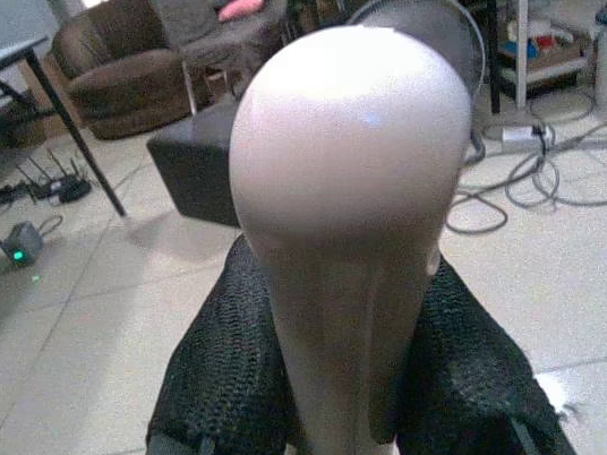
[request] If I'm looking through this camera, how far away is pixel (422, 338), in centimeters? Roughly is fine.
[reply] Close to 7 centimeters.
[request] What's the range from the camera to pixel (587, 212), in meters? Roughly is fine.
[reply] About 1.04 meters.
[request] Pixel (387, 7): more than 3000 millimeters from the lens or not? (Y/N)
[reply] N
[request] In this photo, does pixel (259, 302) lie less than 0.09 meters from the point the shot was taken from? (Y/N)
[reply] Y
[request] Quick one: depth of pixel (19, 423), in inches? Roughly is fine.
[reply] The camera is 38 inches from pixel (19, 423).
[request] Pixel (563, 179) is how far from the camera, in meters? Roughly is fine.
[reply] Pixel (563, 179) sits about 1.15 meters away.
